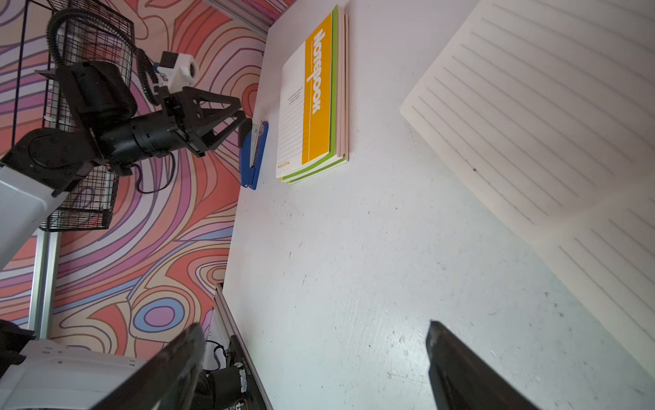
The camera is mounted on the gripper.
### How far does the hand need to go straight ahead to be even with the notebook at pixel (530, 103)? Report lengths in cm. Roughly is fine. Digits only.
11

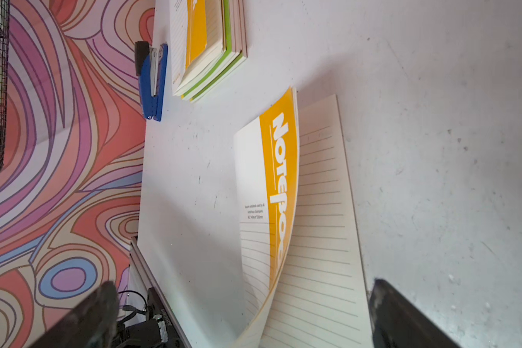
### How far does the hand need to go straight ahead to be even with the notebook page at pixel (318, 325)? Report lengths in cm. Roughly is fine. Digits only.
7

